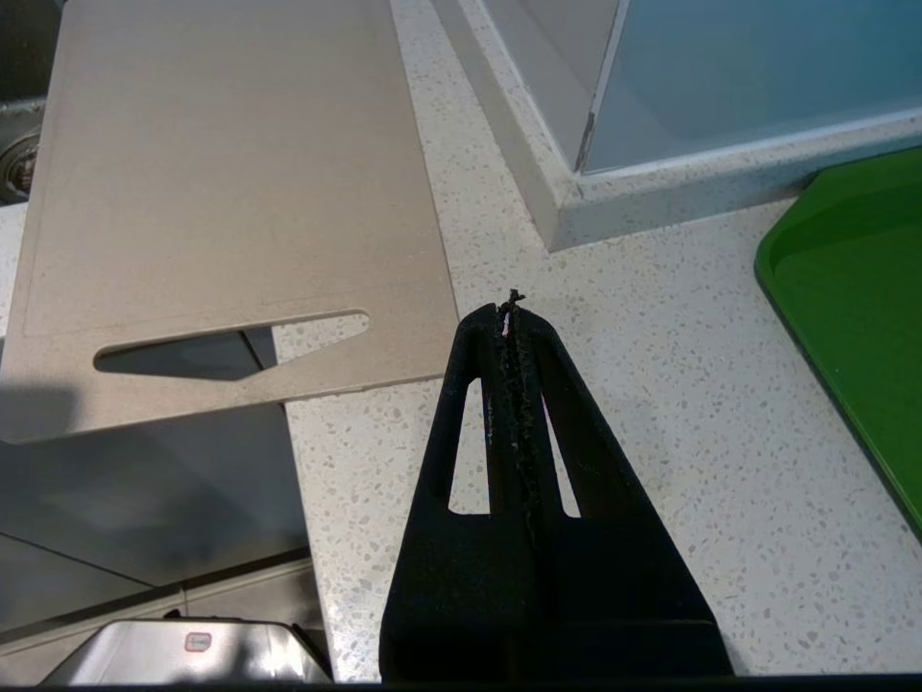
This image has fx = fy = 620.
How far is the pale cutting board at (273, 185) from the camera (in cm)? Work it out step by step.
Actual size ≈ 25.2 cm
Edge pixels: (25, 225), (425, 162)
Size in pixels = √((425 - 25)² + (225 - 162)²) = 405 px
Distance = focal length · actual size / size in pixels = 620 · 25.2 / 405 = 38.6 cm
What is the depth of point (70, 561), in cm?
73.9
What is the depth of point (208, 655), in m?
0.774
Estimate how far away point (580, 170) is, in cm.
34.7
